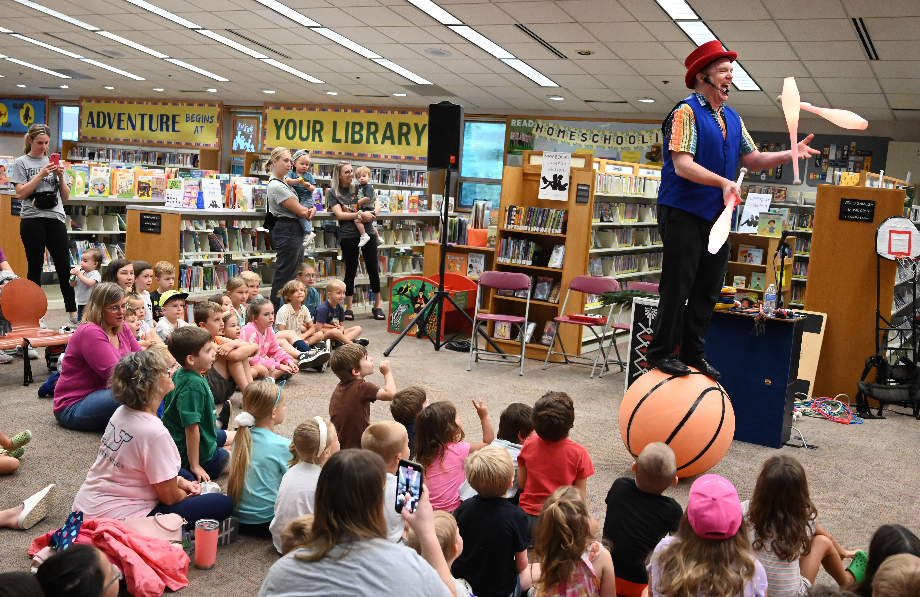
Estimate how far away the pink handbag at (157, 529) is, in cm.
290.8
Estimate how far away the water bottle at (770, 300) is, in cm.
553.1
